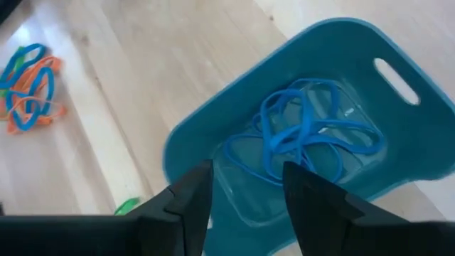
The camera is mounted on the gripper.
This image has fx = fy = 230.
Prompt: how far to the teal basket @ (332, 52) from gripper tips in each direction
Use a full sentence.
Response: Along the gripper's own axes, the teal basket @ (332, 52) is offset from the fingertips by 2.3 inches to the right, 1.9 inches up and 2.6 inches forward.

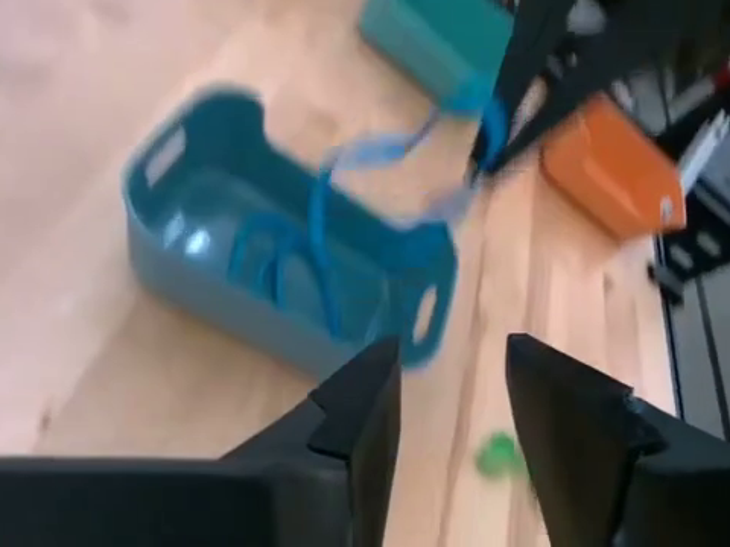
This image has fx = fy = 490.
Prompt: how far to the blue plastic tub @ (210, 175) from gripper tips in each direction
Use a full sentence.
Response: Along the gripper's own axes, the blue plastic tub @ (210, 175) is offset from the fingertips by 4.7 inches to the left, 0.6 inches up and 6.9 inches forward.

